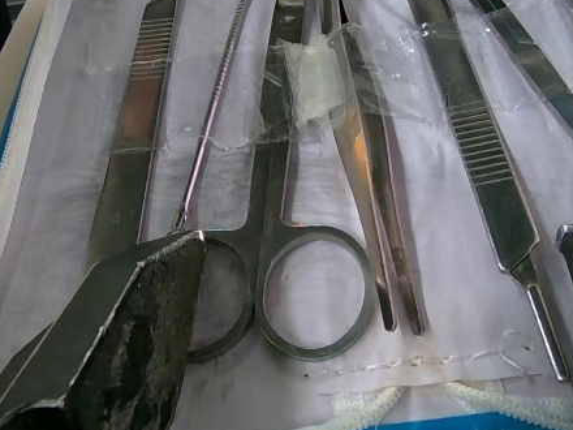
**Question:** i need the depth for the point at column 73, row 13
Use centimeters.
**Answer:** 15.4

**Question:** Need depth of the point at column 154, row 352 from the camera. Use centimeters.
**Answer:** 7.6

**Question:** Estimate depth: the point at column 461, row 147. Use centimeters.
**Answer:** 10.8

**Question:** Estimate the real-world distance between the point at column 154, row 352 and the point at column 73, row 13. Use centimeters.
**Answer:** 11.9

